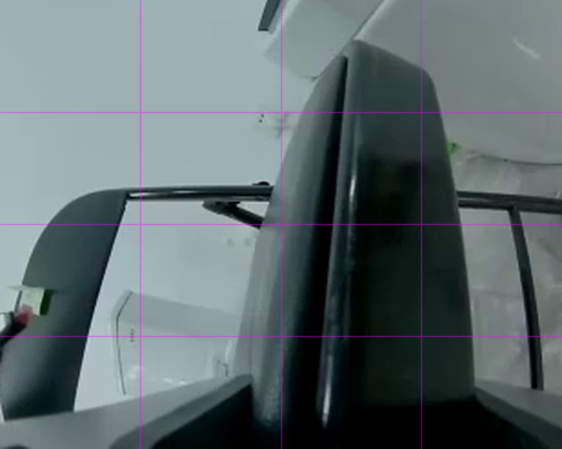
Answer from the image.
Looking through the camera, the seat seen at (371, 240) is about 8.5 centimetres away.
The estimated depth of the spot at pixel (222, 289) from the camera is 106.5 centimetres.
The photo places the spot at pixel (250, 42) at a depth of 73.0 centimetres.
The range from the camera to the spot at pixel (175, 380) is 76.3 centimetres.
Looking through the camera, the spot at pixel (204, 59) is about 74.7 centimetres away.
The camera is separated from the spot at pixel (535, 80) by 19.3 centimetres.
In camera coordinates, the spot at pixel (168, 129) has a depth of 82.4 centimetres.
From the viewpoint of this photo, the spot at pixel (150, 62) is 74.4 centimetres away.
